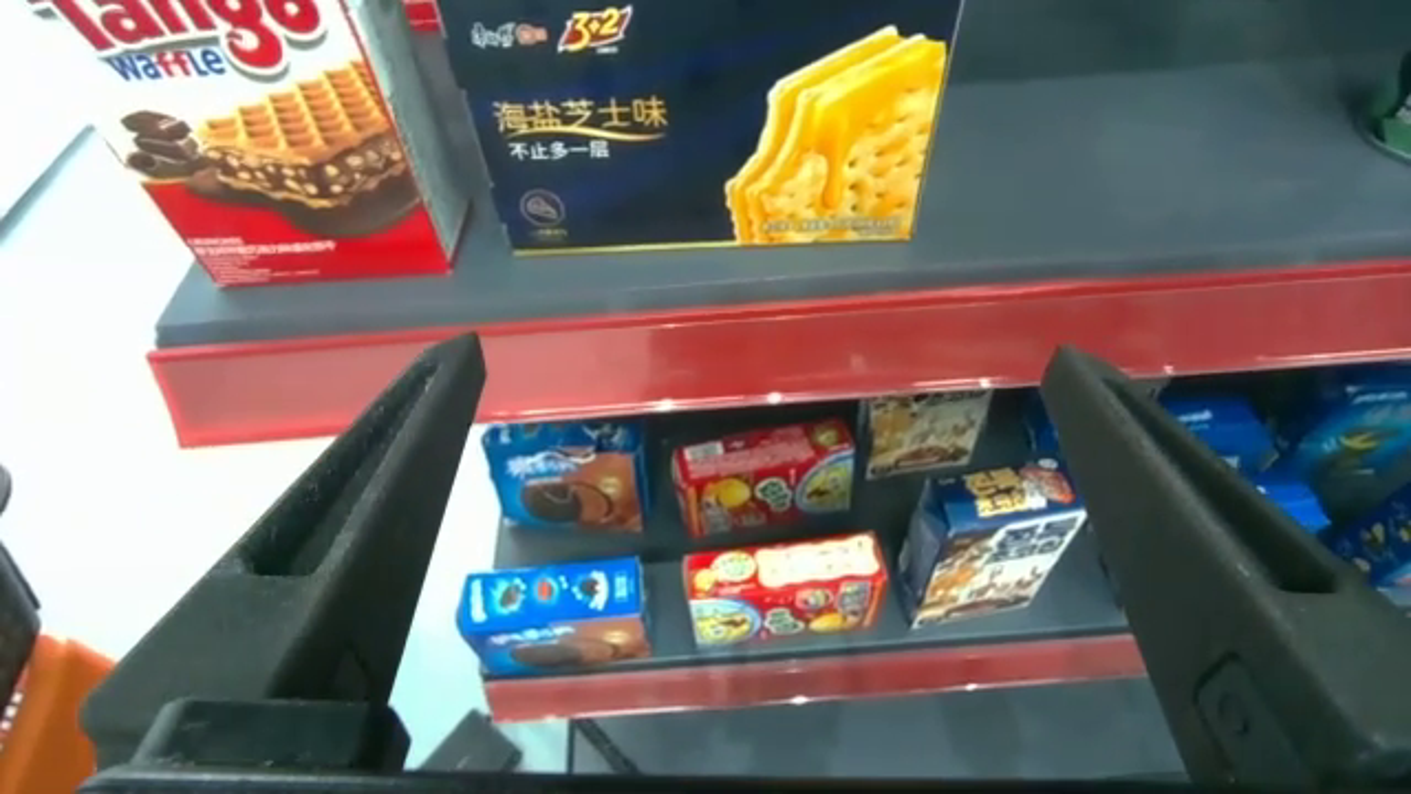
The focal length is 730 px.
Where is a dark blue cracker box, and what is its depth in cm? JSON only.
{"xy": [704, 115], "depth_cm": 24.1}
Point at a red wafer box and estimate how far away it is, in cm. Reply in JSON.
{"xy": [263, 129], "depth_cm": 24.2}
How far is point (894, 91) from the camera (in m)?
0.234
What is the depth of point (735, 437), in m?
0.608
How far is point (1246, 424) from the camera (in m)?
0.538
